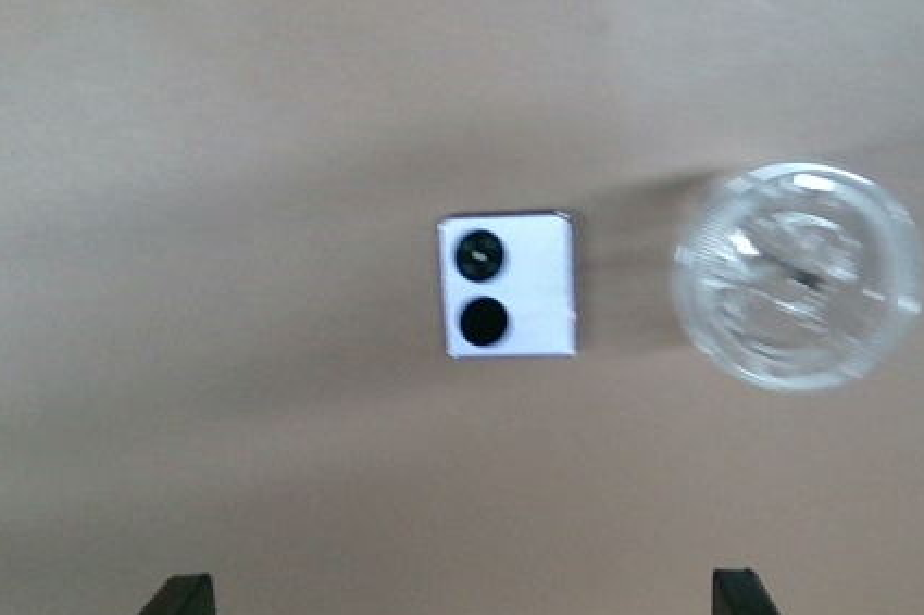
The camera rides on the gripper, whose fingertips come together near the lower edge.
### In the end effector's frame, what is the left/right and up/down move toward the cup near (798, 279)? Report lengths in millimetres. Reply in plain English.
The alignment correction needed for the cup near (798, 279) in the gripper frame is 128 mm to the right and 38 mm up.

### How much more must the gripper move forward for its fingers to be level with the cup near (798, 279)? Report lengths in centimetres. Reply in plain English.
The gripper's remaining advance to be level with the cup near (798, 279) is 18.9 cm.

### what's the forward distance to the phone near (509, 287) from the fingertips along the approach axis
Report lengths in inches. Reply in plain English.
To be level with the phone near (509, 287), the gripper must still advance 13.2 in.

